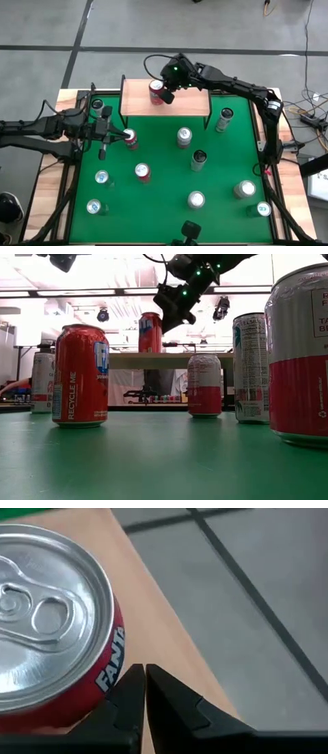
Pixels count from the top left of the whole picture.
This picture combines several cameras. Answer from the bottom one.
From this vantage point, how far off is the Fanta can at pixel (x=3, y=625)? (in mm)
88

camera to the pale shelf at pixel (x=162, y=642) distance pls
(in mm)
214

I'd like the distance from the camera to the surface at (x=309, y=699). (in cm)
145.6

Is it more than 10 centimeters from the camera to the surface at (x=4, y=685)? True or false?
False.

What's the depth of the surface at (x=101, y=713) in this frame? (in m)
0.065

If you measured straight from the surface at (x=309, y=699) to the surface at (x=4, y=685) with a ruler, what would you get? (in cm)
160.3

